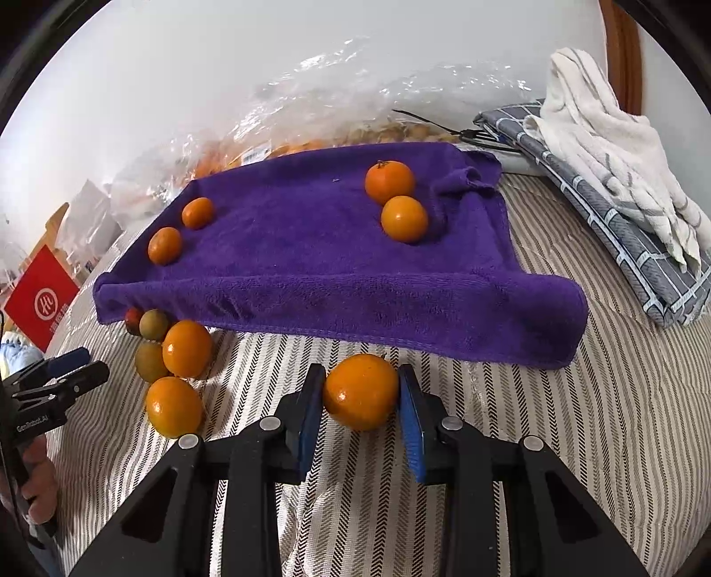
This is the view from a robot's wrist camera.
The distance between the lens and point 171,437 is 0.104 meters.
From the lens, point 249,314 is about 0.149 meters away.
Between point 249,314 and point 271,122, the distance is 0.330 meters.
